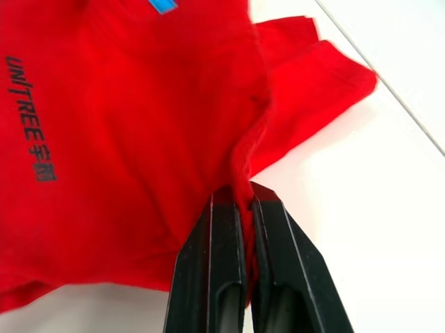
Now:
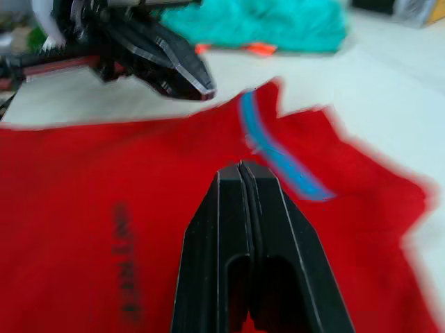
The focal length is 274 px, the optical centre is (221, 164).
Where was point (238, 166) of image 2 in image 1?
on the gripper
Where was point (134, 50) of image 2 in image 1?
out of view
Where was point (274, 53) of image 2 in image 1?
out of view
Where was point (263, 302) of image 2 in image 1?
on the gripper
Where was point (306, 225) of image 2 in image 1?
on the gripper
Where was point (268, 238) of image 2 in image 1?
on the gripper
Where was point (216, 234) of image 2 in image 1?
on the gripper
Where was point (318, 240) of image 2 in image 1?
on the gripper
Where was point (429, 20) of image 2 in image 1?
out of view
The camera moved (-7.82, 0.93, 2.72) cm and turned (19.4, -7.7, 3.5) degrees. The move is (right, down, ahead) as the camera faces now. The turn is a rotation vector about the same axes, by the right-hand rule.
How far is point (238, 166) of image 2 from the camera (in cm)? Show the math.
Match in image 1: it moves with the camera, so can't triangulate
Depth ≈ 8.8 cm
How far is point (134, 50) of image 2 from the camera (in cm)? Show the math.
Match in image 1: out of view, so can't triangulate
Depth ≈ 14.4 cm
